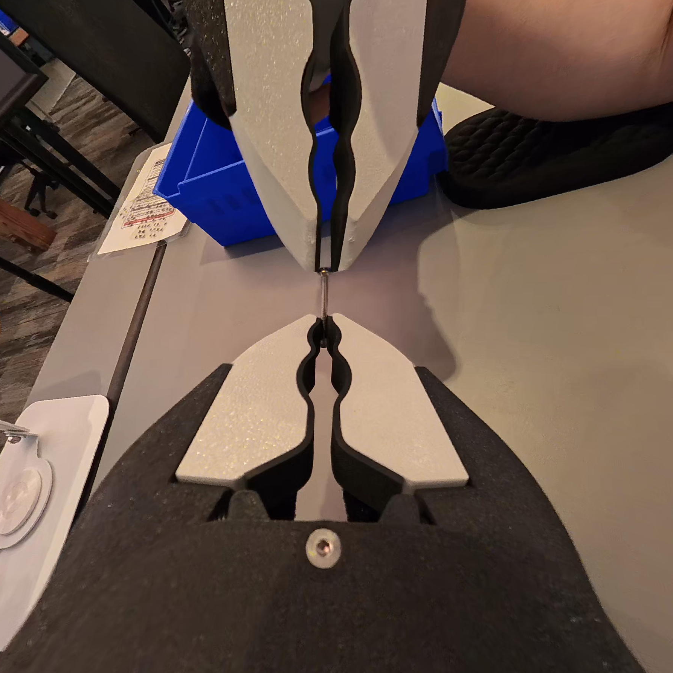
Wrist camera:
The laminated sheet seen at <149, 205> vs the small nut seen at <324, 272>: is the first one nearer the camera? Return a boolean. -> False
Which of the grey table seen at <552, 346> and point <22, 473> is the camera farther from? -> Point <22, 473>
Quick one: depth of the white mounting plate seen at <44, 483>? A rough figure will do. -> About 0.31 metres
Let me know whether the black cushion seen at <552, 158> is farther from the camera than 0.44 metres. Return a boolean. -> False
